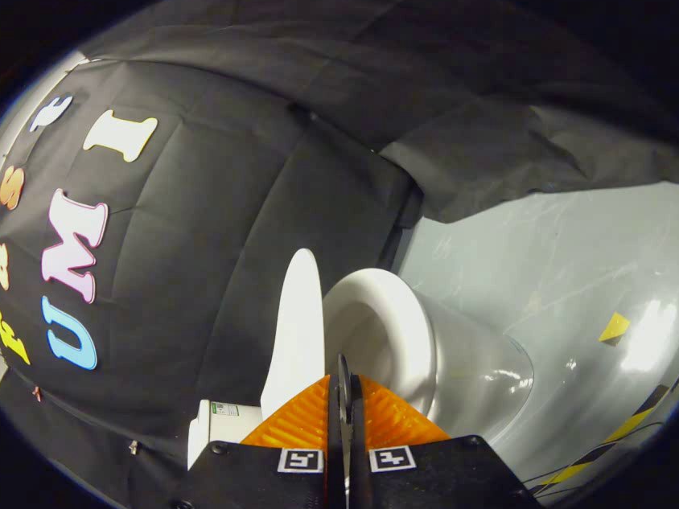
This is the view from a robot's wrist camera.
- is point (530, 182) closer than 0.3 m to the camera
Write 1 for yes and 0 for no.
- 0
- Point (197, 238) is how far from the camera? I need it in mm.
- Approximately 669 mm
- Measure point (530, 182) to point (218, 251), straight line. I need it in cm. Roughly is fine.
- Approximately 88 cm
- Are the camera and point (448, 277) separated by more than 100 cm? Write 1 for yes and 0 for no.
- 0
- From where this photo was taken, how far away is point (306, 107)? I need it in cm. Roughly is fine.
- Approximately 75 cm
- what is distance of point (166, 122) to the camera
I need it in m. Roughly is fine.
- Approximately 0.57 m
